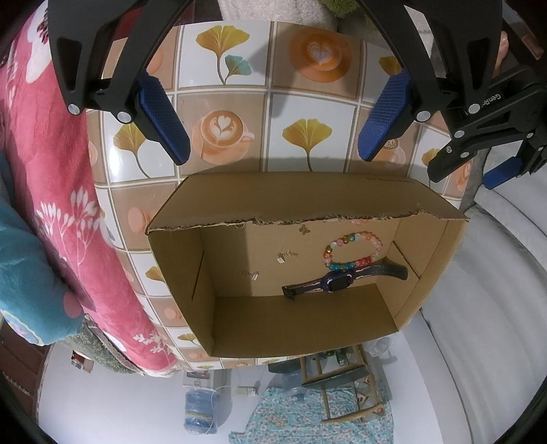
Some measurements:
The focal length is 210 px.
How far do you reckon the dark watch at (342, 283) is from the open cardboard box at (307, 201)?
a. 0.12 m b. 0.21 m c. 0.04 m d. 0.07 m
b. 0.21 m
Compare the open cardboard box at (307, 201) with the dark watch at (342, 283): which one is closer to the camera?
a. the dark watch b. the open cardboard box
b. the open cardboard box
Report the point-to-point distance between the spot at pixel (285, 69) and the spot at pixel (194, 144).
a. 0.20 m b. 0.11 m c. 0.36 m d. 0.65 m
b. 0.11 m
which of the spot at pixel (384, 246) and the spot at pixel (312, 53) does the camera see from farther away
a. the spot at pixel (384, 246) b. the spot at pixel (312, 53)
a. the spot at pixel (384, 246)
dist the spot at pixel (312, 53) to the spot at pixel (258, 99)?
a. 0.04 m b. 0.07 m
b. 0.07 m
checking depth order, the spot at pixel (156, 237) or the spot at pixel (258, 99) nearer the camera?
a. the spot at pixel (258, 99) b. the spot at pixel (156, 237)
b. the spot at pixel (156, 237)
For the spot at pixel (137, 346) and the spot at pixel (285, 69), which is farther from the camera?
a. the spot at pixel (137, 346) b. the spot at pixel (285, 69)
a. the spot at pixel (137, 346)
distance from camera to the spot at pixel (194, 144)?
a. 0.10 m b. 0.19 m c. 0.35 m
b. 0.19 m
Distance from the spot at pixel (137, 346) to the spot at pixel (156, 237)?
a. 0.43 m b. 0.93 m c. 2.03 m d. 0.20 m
a. 0.43 m
